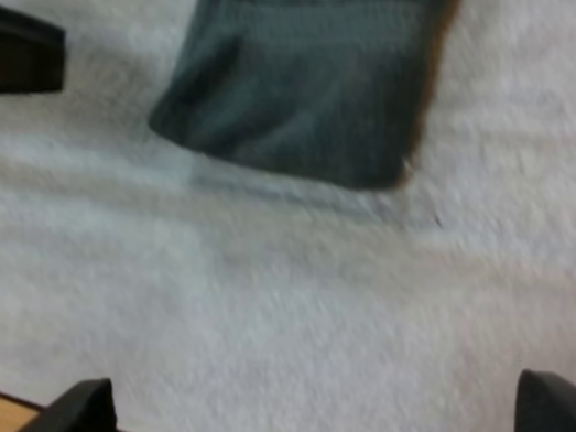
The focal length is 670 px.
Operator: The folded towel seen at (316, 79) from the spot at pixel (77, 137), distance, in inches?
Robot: 6.8 inches
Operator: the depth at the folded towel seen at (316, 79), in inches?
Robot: 15.8 inches
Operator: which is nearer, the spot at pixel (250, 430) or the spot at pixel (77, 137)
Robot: the spot at pixel (250, 430)
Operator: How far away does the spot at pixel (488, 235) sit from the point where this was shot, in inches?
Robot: 13.8 inches
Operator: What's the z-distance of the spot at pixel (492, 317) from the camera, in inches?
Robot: 13.5 inches
